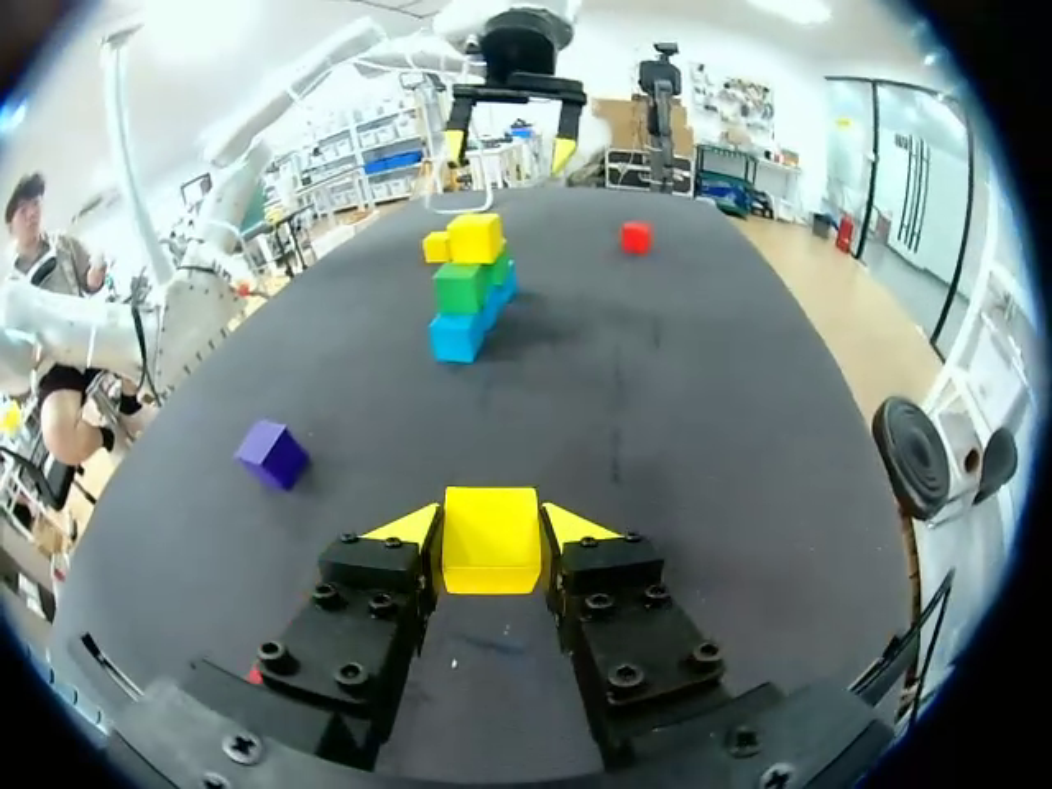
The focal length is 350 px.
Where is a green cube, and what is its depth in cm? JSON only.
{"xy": [462, 286], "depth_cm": 22.6}
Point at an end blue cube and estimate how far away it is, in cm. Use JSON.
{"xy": [457, 336], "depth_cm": 23.6}
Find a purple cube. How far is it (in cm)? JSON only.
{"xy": [268, 452], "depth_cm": 16.3}
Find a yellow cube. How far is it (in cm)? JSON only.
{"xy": [477, 234], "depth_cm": 21.9}
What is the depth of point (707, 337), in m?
0.24
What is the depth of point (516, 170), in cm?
278.7
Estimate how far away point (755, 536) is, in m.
0.13
